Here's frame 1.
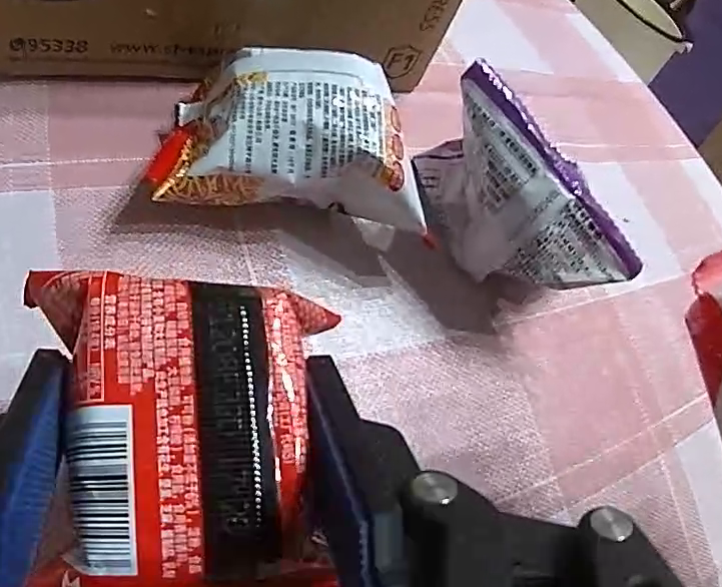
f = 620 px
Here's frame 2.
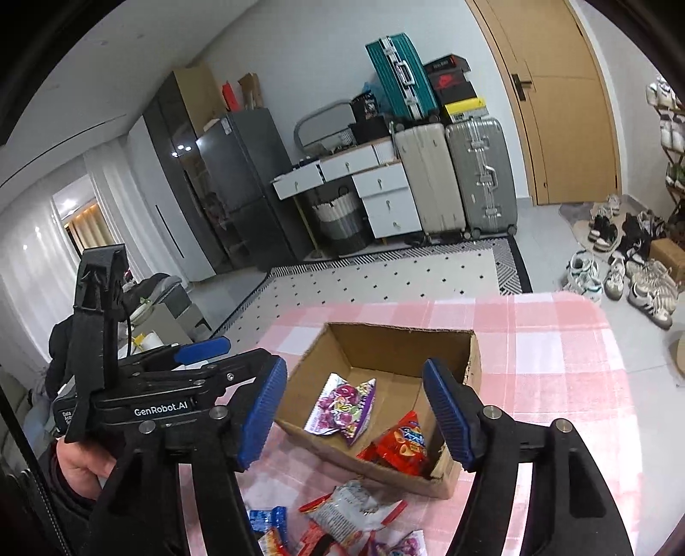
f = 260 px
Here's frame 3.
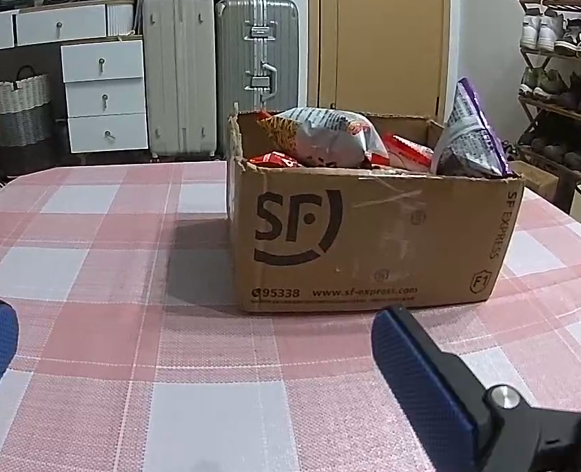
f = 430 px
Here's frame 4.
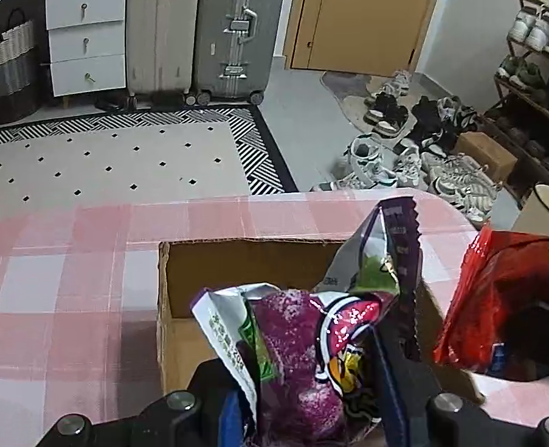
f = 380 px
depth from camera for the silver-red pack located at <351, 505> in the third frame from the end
18.9 cm

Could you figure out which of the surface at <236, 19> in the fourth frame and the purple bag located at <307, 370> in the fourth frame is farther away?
the surface at <236, 19> in the fourth frame

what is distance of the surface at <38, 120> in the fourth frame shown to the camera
147.2 cm

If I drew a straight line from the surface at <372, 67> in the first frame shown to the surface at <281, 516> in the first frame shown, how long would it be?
16.1 cm

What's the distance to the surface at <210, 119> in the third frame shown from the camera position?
181.1 cm

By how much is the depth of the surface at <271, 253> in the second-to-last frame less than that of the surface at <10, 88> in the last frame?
107.8 cm

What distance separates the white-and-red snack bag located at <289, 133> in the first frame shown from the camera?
18.8 cm

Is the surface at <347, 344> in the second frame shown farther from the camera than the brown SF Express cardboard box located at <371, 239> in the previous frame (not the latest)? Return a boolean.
true

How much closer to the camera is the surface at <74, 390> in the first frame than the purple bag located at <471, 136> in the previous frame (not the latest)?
17.8 cm

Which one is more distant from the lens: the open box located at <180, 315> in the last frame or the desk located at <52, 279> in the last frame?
the desk

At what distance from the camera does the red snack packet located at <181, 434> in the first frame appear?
9.7 cm

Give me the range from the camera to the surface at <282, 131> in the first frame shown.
18.8 cm

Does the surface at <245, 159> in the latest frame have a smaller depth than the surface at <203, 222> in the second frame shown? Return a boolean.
true

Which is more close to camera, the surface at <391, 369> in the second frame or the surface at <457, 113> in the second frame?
the surface at <391, 369> in the second frame

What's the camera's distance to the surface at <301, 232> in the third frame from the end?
232.8 cm

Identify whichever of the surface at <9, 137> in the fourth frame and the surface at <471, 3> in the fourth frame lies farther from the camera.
the surface at <471, 3> in the fourth frame

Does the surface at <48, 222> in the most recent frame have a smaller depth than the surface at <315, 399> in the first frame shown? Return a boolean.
false

